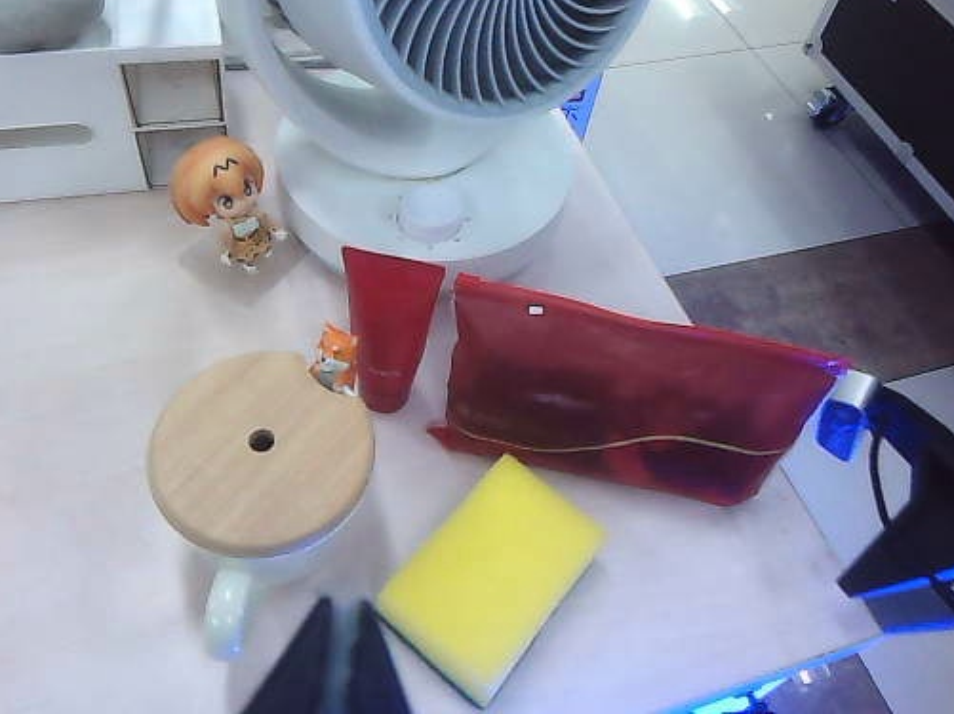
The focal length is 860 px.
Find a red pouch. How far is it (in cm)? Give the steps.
Pixel: (566, 385)
Opposite edges: (453, 360), (797, 435)
Size in the image = sqrt((797 - 453)^2 + (435 - 360)^2) = 352 px
Real size ≈ 18.6 cm
Distance = focal length * real size / size in the image = 860 * 18.6 / 352 = 45.4 cm
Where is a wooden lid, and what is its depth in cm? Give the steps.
Pixel: (261, 456)
Opposite edges: (175, 396), (341, 520)
Size in the image = sqrt((341 - 175)^2 + (520 - 396)^2) = 207 px
Real size ≈ 10.1 cm
Distance = focal length * real size / size in the image = 860 * 10.1 / 207 = 42.0 cm
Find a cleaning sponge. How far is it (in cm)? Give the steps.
Pixel: (477, 591)
Opposite edges: (425, 658), (557, 493)
Size in the image = sqrt((557 - 425)^2 + (658 - 493)^2) = 211 px
Real size ≈ 10.6 cm
Distance = focal length * real size / size in the image = 860 * 10.6 / 211 = 43.2 cm
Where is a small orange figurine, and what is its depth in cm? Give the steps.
Pixel: (218, 172)
Opposite edges: (187, 151), (271, 244)
Size in the image = sqrt((271 - 187)^2 + (244 - 151)^2) = 125 px
Real size ≈ 8.0 cm
Distance = focal length * real size / size in the image = 860 * 8.0 / 125 = 55.0 cm
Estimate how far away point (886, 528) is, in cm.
45.0
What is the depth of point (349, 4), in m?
0.390
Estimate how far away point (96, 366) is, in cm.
51.9
